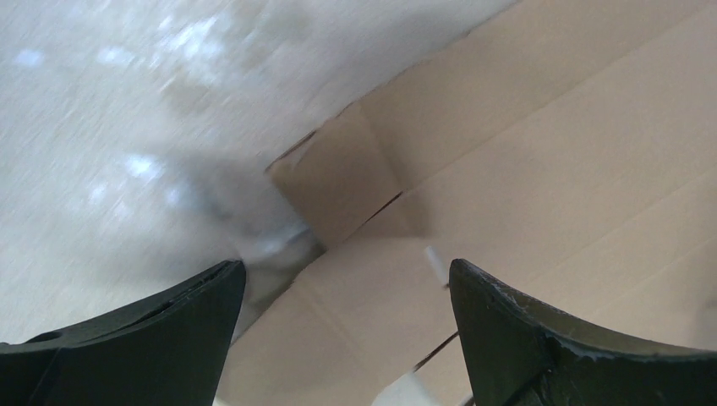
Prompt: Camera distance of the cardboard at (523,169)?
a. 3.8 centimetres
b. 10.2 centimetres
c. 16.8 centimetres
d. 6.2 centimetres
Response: c

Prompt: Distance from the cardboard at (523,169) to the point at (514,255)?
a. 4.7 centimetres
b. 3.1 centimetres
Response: a

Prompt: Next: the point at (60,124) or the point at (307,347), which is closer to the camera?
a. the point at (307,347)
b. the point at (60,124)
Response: b

